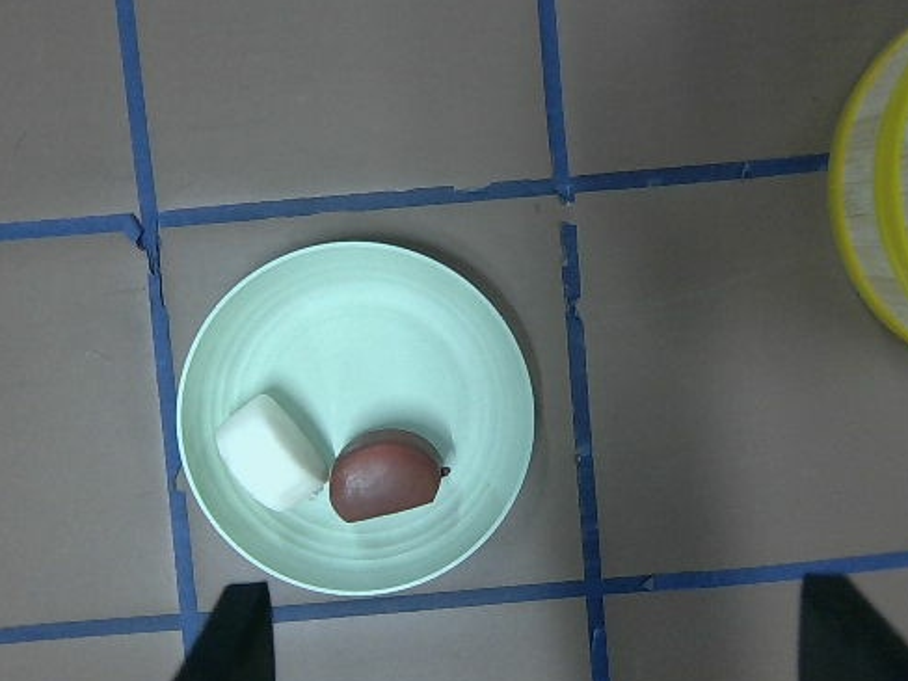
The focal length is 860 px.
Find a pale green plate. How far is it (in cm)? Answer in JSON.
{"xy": [365, 335], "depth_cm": 50.4}
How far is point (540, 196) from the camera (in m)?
0.50
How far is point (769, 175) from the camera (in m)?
0.51
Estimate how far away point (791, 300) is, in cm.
50.9
